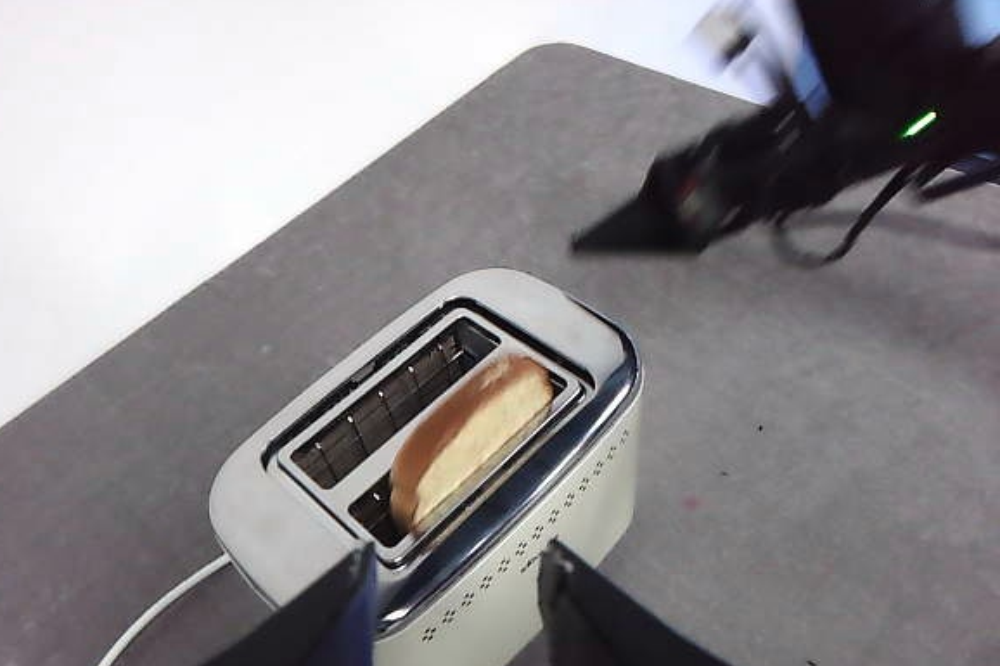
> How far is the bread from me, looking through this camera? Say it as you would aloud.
Seventeen inches.
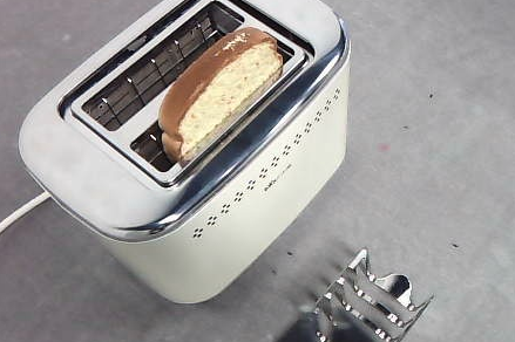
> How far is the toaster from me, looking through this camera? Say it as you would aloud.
Fourteen inches.
